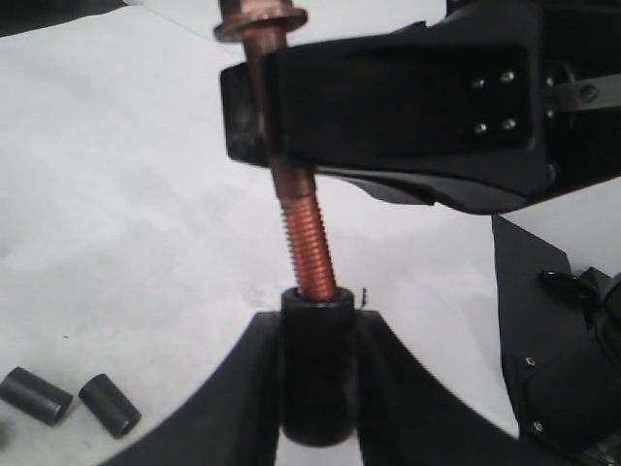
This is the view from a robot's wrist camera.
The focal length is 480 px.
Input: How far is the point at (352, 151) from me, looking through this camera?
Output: 10.1 centimetres
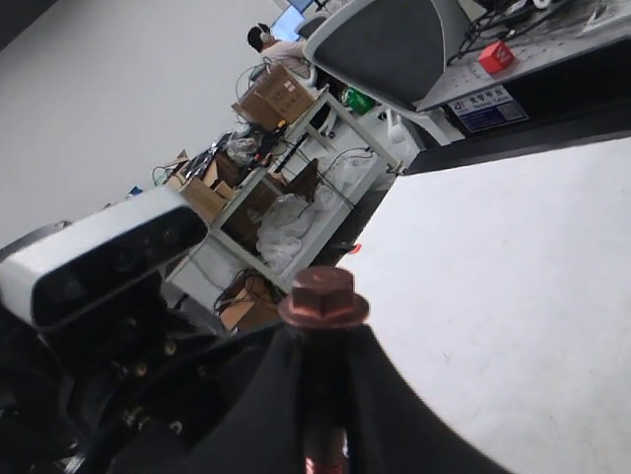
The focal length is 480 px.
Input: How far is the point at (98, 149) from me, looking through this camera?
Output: 313.8 centimetres
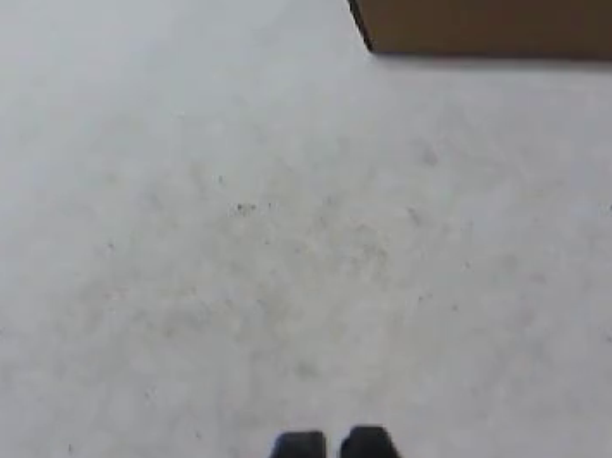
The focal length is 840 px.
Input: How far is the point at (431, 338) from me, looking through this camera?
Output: 26.5 centimetres
